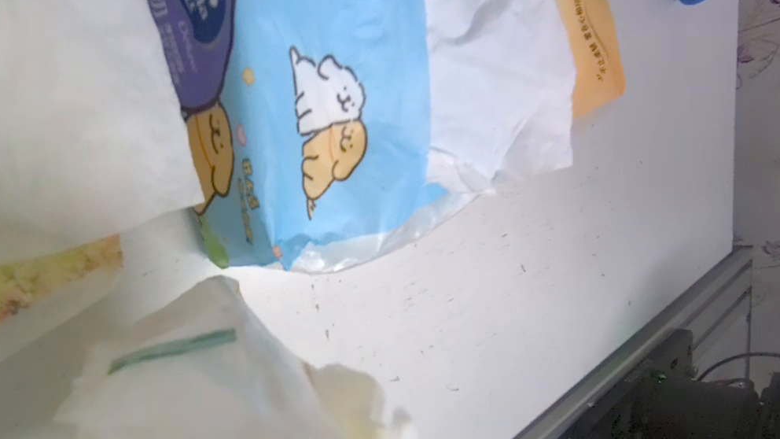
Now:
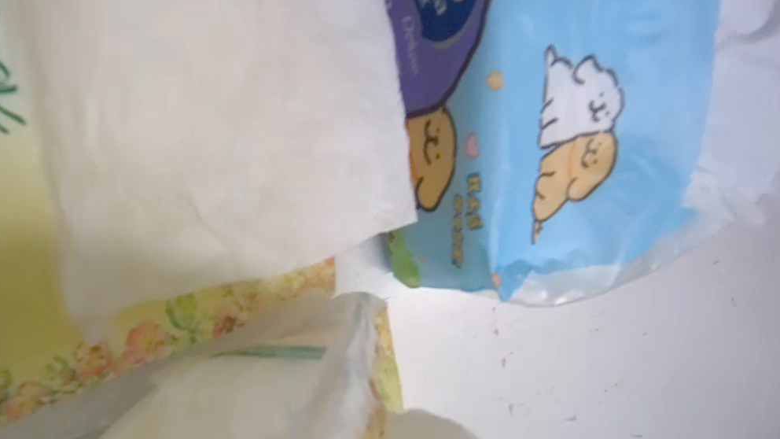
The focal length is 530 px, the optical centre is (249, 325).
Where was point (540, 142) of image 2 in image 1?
[299, 129]
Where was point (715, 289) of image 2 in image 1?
[506, 258]
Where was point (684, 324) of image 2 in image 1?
[484, 289]
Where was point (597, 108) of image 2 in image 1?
[344, 100]
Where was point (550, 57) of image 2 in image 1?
[294, 56]
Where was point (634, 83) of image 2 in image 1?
[370, 79]
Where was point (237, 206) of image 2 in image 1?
[10, 191]
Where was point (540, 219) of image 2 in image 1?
[312, 197]
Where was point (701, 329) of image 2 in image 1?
[499, 293]
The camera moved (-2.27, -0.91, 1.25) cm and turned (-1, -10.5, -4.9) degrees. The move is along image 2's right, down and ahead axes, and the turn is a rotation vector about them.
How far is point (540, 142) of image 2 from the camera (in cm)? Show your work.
In image 1: (299, 129)
Lens distortion: small, but non-square pixels can throw off triangulation
Depth ≈ 11.4 cm
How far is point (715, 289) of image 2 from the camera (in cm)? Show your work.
In image 1: (506, 258)
Lens distortion: small
Without the rotation = (506, 258) rotated by (1, 10.5, 4.9) degrees = (646, 269)
Parallax in x = 646 - 715 = -69 px
Pixels from centre = 646 - 249 = 397 px
Depth = (focal length × move right - pixels from centre × move ahead) / parallax = (530 × (-2.27) - 397 × 1.25) / (-69) = (-1203.1 - 496.25) / (-69) = -1699.35 / (-69) = 24.6 cm
